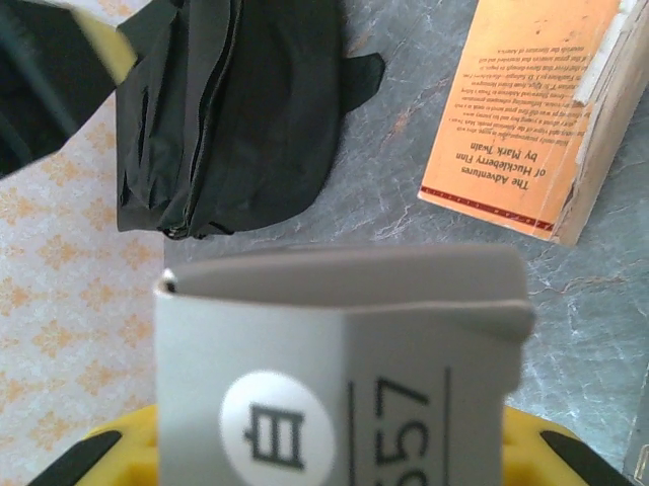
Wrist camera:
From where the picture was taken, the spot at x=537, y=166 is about 22.2 cm away.
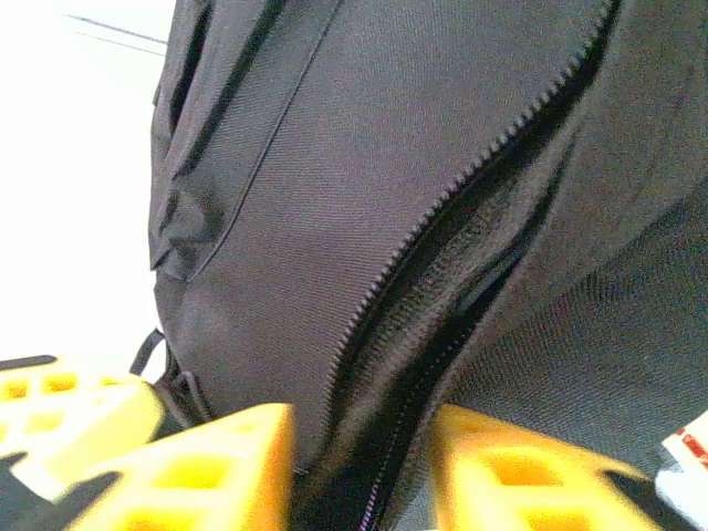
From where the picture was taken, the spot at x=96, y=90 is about 63.2 cm away.
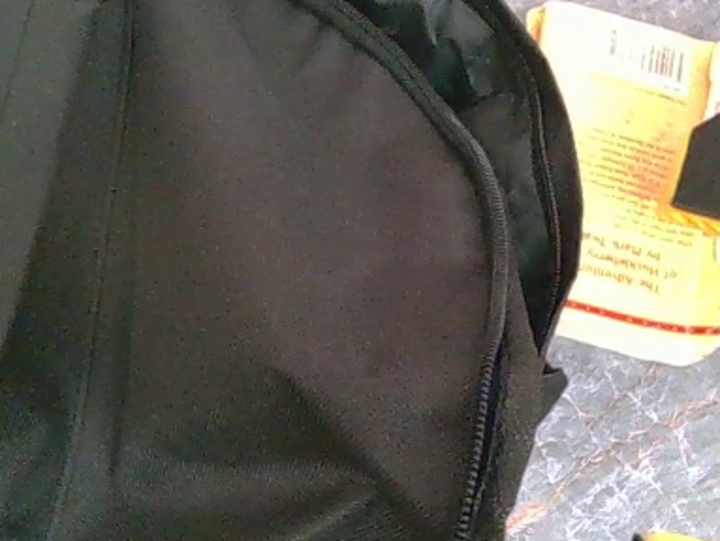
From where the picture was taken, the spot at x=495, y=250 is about 23.8 cm away.
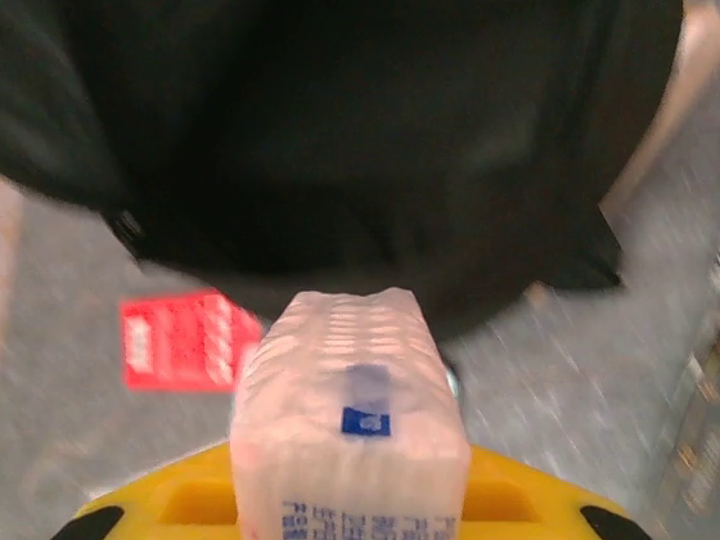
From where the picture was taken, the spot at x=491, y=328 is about 31.4 cm away.
